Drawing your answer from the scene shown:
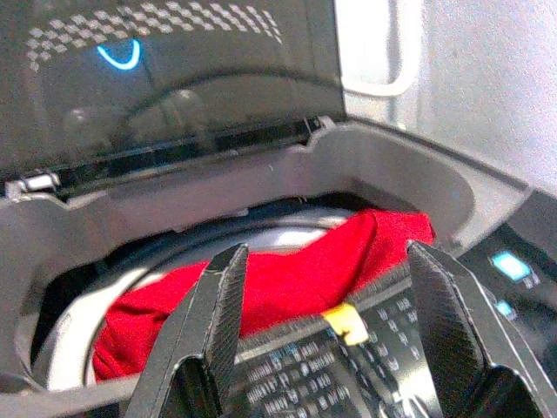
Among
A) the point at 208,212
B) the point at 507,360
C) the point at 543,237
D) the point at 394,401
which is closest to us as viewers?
the point at 507,360

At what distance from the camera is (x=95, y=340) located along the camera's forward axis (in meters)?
0.34

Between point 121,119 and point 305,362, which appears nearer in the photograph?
point 305,362

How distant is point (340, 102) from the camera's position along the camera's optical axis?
18.91 inches

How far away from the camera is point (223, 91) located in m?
0.43

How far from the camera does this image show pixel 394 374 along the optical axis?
156mm

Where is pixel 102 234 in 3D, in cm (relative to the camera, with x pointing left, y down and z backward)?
(19.4, 2.7, -38.4)

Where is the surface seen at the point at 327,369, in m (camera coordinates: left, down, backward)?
(-0.020, 0.070, -0.157)

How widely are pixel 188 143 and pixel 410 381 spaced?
337 millimetres

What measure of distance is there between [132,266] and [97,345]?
15.0cm

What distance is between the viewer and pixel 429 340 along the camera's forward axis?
0.09 metres

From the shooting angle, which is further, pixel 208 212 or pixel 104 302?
pixel 208 212

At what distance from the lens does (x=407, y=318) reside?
17.7 cm

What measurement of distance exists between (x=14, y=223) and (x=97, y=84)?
0.16 meters

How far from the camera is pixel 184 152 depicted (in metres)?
0.41

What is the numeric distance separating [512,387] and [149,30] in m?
0.42

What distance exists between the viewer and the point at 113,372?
28.8cm

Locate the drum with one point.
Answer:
(78, 340)
